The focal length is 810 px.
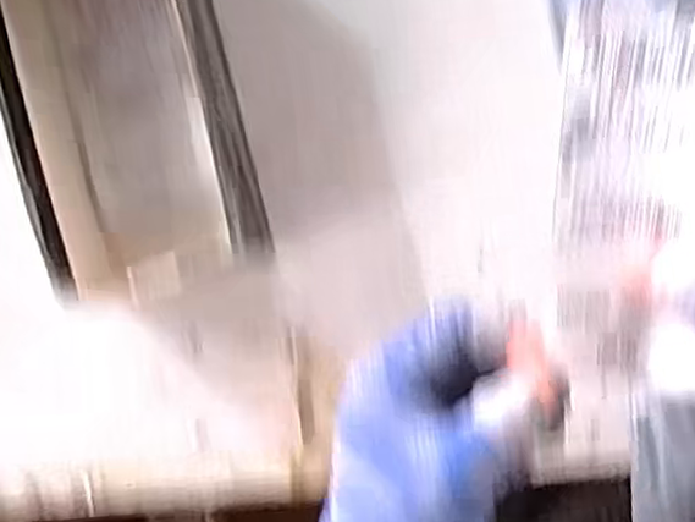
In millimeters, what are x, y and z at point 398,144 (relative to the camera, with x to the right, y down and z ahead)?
(32, -64, 457)

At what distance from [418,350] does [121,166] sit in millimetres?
258

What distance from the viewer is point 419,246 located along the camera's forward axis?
1.491ft

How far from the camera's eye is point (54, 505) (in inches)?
19.72

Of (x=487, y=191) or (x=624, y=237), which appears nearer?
(x=624, y=237)

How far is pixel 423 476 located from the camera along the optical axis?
0.272 metres

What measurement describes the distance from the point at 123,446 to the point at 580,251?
323 millimetres

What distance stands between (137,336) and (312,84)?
6.90 inches

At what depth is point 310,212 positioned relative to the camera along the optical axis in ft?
1.533

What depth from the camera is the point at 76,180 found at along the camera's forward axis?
1.595 feet

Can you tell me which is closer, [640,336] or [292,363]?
[640,336]

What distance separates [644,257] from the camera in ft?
0.909

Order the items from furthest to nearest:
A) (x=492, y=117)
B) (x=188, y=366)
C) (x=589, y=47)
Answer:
(x=188, y=366)
(x=492, y=117)
(x=589, y=47)

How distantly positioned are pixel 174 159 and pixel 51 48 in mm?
91

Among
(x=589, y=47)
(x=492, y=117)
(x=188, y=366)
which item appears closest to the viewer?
(x=589, y=47)

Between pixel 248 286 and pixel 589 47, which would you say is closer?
pixel 589 47

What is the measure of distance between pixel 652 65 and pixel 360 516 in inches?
7.40

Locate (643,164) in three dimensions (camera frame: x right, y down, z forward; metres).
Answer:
(0.106, -0.035, 0.277)

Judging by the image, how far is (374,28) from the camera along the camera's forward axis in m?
0.456

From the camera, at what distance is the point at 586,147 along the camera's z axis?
28.0 centimetres

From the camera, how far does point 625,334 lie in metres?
0.280

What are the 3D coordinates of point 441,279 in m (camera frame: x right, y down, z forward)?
(0.055, 0.010, 0.450)

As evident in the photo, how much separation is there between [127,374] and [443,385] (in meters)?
0.259
